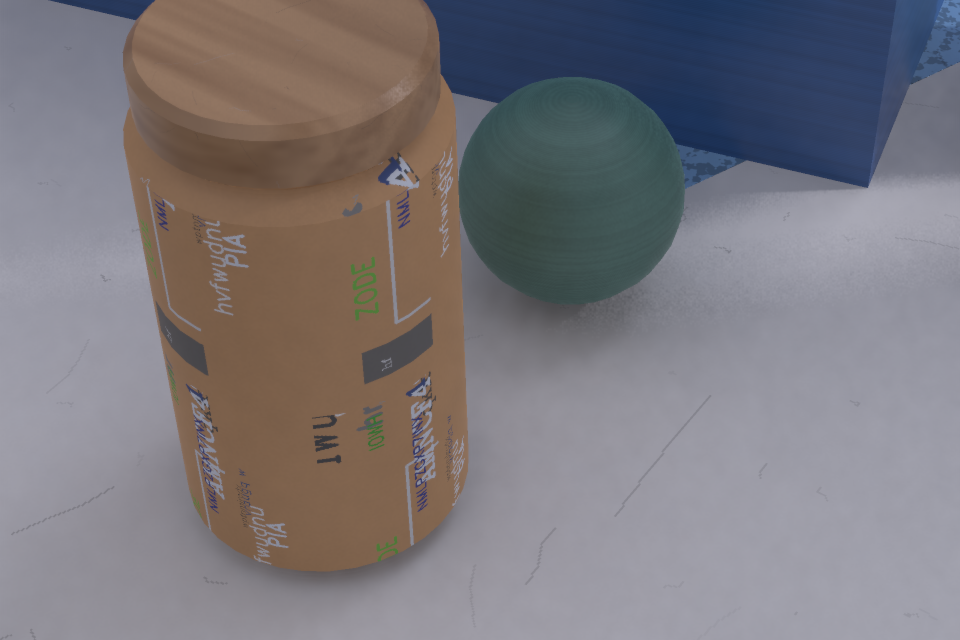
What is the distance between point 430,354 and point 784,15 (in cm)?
16.0

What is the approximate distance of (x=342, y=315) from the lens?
370mm

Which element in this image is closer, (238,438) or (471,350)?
(238,438)

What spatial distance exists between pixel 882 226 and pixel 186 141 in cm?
22.8

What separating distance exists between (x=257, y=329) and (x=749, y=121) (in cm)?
19.8

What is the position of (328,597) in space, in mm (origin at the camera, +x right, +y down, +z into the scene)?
(-34, 61, 423)

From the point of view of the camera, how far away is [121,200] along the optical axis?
0.524 meters

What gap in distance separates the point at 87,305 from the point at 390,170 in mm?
162

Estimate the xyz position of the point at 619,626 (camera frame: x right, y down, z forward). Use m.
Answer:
(0.030, 0.067, 0.415)

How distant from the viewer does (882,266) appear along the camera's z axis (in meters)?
0.498

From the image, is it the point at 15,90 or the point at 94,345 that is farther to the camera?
the point at 15,90

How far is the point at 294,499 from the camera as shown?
0.404 m

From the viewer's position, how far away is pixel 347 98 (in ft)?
1.138

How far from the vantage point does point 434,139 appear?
366 mm

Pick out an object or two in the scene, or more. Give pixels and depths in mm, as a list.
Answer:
- jar (304, 268): 359 mm

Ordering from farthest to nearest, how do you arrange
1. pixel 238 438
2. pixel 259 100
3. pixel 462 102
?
pixel 462 102, pixel 238 438, pixel 259 100

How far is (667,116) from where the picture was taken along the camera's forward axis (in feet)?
1.743

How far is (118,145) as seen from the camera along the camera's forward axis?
542 mm
